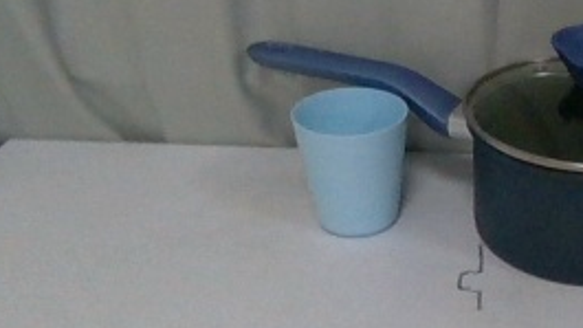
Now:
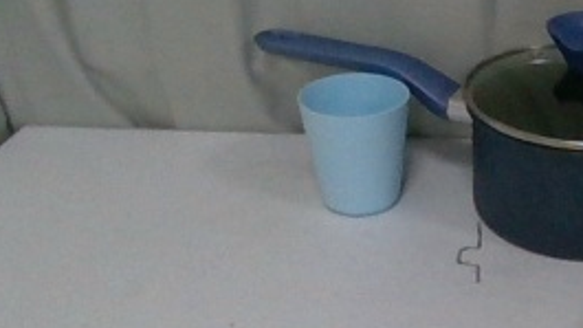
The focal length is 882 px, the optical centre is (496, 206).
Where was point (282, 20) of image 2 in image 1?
[276, 32]
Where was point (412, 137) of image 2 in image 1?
[411, 152]
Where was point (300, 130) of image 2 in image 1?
[294, 146]
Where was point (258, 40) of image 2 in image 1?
[251, 52]
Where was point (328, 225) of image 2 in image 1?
[323, 247]
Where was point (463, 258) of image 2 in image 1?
[463, 283]
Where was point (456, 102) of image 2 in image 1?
[456, 118]
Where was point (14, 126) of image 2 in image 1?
out of view
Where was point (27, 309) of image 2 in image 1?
out of view
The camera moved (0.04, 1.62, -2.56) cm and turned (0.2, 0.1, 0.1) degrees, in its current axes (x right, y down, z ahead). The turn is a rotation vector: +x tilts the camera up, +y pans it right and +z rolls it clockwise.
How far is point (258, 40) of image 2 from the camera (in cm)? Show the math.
Match in image 1: (251, 52)
Lens distortion: small
Corrected for the turn = (251, 52) rotated by (-0.2, -0.1, -0.1) degrees = (249, 56)
Shift in y = 56 − 40 = 16 px
Pixels from centre = 56 − 206 = -150 px
Depth = (focal length × move down − pixels from centre × move ahead) ÷ shift = (882 × 1.62 − (-150) × (-2.56)) ÷ 16 = (1428.84 − 384) ÷ 16 = 1044.84 ÷ 16 = 65.3 cm
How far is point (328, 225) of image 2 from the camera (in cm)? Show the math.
Match in image 1: (323, 247)
Lens distortion: small
Corrected for the turn = (323, 247) rotated by (-0.2, -0.1, -0.1) degrees = (321, 250)
Shift in y = 250 − 225 = 25 px
Pixels from centre = 250 − 206 = 44 px
Depth = (focal length × move down − pixels from centre × move ahead) ÷ shift = (882 × 1.62 − 44 × (-2.56)) ÷ 25 = (1428.84 − (-112.64)) ÷ 25 = 1541.48 ÷ 25 = 61.7 cm
